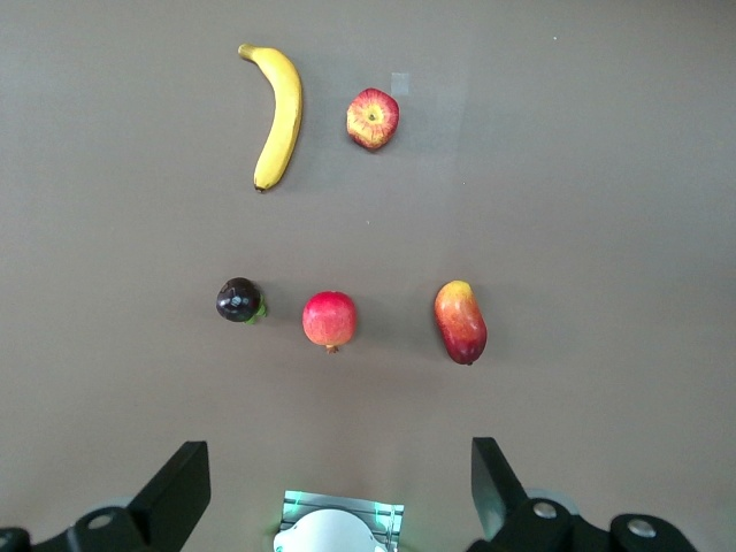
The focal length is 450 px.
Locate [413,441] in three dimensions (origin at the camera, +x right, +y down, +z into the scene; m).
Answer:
(0.066, 0.254, 0.707)

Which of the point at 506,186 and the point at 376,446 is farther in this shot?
the point at 376,446

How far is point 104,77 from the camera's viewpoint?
23.89 inches

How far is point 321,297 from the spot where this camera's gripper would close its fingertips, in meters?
0.46

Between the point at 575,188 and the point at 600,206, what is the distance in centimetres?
4.6

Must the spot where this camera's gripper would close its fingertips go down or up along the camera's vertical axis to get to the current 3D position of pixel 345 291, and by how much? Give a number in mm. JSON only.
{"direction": "up", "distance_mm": 47}

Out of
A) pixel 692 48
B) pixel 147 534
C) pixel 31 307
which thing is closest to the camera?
pixel 147 534

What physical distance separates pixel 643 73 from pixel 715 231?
0.821 ft

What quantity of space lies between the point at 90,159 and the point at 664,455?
984mm

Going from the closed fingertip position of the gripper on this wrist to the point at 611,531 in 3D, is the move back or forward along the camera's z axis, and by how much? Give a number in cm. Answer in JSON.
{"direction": "back", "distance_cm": 6.2}

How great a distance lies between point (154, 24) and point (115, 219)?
27.2 cm

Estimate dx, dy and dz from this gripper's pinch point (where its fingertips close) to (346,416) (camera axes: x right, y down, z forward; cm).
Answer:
(-2.9, 15.1, 53.6)

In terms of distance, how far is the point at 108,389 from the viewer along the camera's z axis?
695 millimetres

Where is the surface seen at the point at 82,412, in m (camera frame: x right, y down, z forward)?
(-0.461, 0.209, 0.703)

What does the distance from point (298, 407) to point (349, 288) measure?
20.8 centimetres

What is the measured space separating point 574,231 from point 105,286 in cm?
69.7

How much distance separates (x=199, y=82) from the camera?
60.7cm

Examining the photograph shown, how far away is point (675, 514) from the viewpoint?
0.73 metres

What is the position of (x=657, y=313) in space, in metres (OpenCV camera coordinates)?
(0.428, 0.049, 0.662)

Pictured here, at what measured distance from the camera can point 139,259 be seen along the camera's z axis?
0.66 meters

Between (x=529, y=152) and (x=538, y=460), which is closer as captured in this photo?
(x=529, y=152)

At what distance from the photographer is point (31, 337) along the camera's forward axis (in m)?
0.68

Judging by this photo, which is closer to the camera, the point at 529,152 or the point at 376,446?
the point at 529,152

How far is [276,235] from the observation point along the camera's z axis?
0.65 m

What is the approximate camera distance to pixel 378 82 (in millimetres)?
606

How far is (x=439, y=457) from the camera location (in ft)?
2.34

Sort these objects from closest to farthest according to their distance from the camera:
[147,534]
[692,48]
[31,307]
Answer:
[147,534], [692,48], [31,307]
